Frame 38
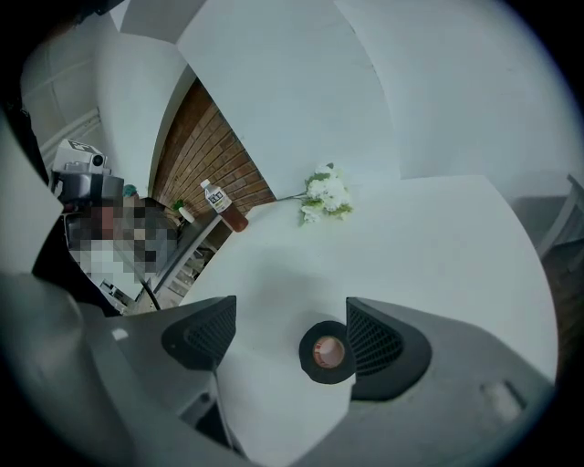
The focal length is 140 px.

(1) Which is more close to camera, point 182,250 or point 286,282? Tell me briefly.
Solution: Looks like point 286,282.
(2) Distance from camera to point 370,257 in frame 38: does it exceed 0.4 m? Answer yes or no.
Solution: no
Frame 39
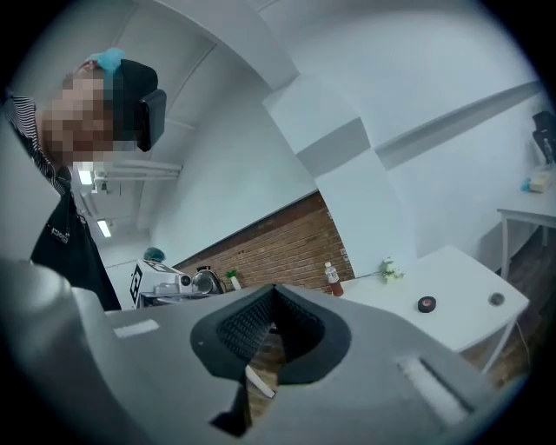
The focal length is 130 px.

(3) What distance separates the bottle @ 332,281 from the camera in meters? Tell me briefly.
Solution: 0.611 m from the camera.
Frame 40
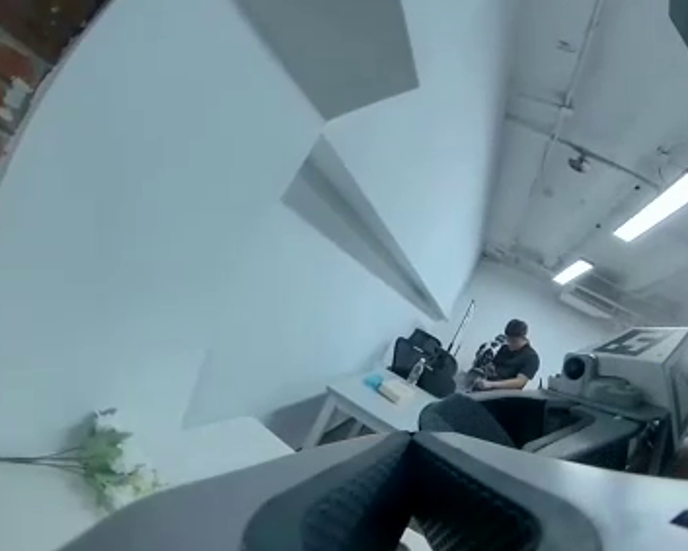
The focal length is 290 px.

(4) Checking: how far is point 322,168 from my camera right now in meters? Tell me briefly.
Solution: 0.725 m, roughly.
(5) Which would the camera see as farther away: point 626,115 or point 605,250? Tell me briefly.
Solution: Probably point 605,250.
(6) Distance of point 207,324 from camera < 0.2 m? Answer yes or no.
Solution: no
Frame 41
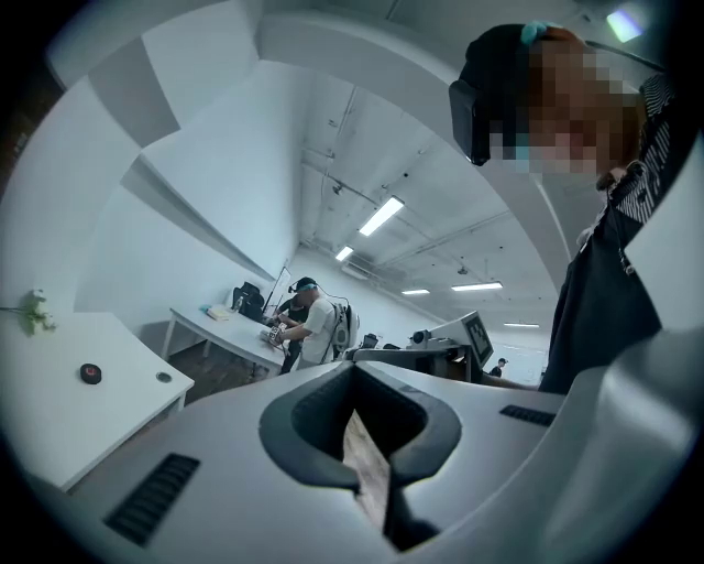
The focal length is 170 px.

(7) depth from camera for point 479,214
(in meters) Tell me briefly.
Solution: Depth: 1.868 m.
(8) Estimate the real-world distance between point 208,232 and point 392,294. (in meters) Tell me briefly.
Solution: Close to 4.766 m.
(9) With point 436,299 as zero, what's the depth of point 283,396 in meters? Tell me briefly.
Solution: Looks like -5.033 m.
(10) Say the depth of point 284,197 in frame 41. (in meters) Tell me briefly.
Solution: 2.007 m or so.
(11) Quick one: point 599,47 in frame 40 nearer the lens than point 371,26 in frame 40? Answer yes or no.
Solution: no
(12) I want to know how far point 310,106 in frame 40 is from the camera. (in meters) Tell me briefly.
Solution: Estimated at 0.446 m.
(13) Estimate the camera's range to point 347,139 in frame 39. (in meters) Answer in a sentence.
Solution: It's 0.503 m away.
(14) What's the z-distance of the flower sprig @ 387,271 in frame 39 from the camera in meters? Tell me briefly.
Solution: Around 0.506 m.
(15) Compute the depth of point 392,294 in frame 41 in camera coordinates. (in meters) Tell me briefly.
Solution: 5.121 m or so.
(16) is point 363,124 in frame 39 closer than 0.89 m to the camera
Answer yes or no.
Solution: yes
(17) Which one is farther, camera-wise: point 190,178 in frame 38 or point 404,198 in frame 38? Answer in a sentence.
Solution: Point 190,178 in frame 38 is further.
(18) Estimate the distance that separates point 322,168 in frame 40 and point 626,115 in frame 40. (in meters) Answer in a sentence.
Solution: I'd say 1.996 m.
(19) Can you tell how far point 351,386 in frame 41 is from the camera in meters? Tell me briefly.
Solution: 0.096 m from the camera.
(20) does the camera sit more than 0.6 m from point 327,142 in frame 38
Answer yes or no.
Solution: no
